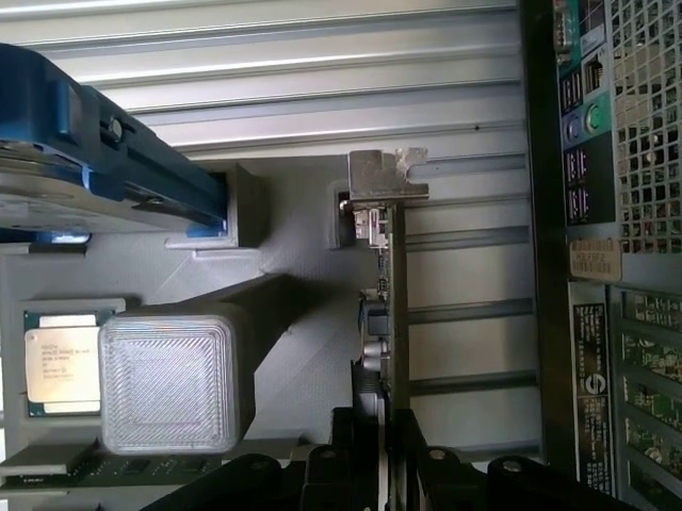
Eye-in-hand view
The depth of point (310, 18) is 219 mm.
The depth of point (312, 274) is 218 mm.
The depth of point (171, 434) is 81 mm.
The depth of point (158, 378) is 81 mm.
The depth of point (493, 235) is 221 mm.
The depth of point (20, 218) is 153 mm.
